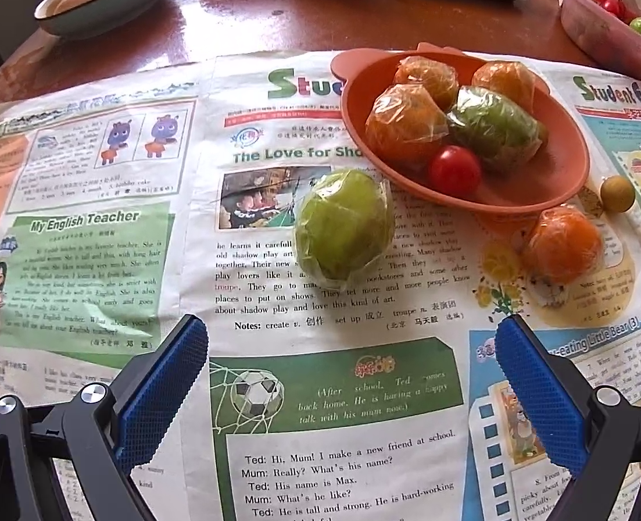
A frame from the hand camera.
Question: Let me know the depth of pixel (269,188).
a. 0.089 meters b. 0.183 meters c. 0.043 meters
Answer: b

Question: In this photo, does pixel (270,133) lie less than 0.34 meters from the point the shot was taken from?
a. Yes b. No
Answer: a

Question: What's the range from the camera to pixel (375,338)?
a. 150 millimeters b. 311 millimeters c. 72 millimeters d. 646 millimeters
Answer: a

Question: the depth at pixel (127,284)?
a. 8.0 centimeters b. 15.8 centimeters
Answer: b

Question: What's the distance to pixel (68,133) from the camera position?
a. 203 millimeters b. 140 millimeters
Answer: a

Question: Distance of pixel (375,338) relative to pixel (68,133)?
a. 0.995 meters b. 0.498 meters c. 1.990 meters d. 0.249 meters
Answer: d

